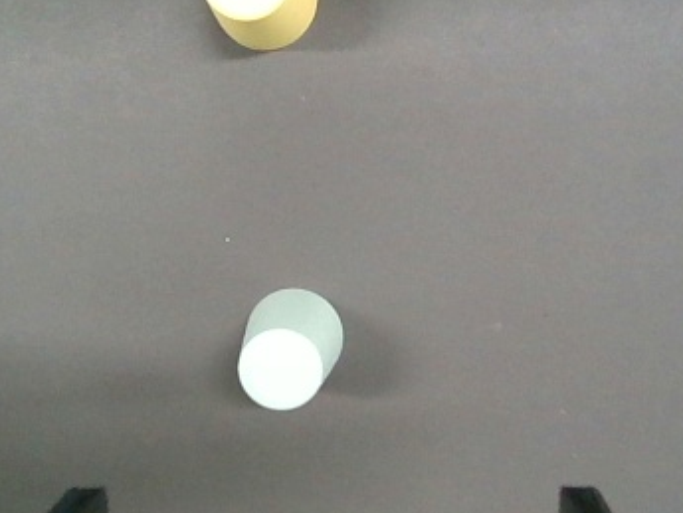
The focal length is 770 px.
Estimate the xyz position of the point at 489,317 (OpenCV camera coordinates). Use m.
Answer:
(0.114, 0.047, 0.586)

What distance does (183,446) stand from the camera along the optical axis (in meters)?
0.618

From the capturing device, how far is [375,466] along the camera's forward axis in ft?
2.007

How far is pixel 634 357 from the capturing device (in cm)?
58.5

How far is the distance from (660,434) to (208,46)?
457 mm

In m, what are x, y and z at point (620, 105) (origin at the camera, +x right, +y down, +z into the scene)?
(0.206, -0.111, 0.555)

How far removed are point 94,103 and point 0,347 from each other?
0.207 m

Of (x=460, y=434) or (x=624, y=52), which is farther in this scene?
(x=460, y=434)

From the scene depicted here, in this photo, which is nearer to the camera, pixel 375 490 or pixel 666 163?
pixel 666 163

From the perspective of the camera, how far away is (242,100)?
0.570 meters

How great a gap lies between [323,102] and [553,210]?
7.48 inches

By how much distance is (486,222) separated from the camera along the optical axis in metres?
0.575

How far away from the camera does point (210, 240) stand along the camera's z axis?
1.932 ft

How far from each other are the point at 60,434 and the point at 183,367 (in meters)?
0.116

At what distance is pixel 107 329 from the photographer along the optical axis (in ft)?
1.985

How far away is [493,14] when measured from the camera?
0.549 metres

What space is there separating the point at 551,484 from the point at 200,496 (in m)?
0.281

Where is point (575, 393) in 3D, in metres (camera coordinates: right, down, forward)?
(0.183, 0.107, 0.592)

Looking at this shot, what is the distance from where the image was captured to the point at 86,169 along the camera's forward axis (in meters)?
0.585

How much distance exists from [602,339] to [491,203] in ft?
0.451
